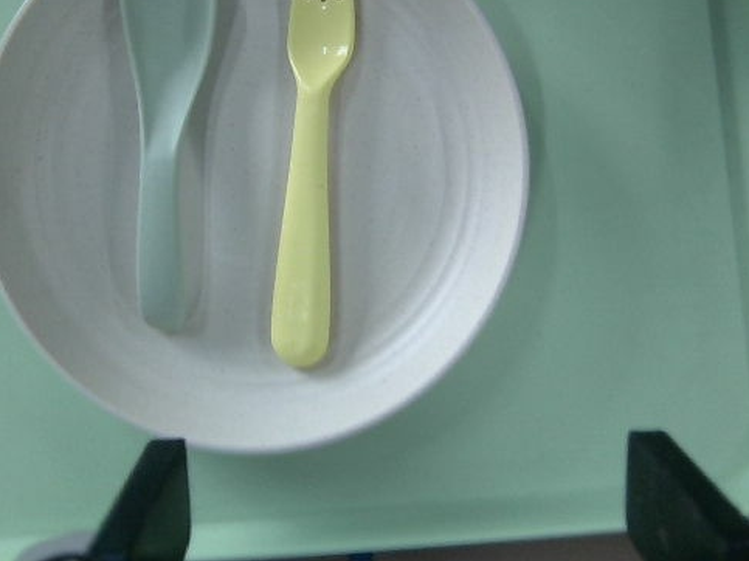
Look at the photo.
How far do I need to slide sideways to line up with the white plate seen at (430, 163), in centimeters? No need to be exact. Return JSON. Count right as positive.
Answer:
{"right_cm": 2}
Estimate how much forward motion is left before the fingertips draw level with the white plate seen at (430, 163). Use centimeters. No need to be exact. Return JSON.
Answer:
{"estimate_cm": 12}
